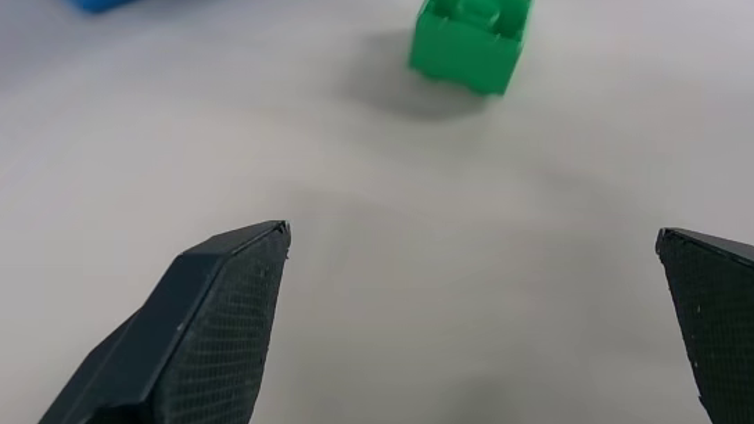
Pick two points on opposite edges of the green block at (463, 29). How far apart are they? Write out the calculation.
Actual size ≈ 3.2 cm
Edges: (419, 15), (522, 48)
Apparent size = √((522 − 419)² + (48 − 15)²) = 108 px
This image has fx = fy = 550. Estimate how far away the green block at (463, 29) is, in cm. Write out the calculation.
Depth = focal length × actual size / apparent size = 550 × 3.2 / 108 = 16.3 cm
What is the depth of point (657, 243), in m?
0.102
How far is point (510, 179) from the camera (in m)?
0.153
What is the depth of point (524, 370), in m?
0.111
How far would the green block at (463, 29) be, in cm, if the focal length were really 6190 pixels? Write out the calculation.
Depth = focal length × actual size / apparent size = 6190 × 3.2 / 108 = 183.4 cm
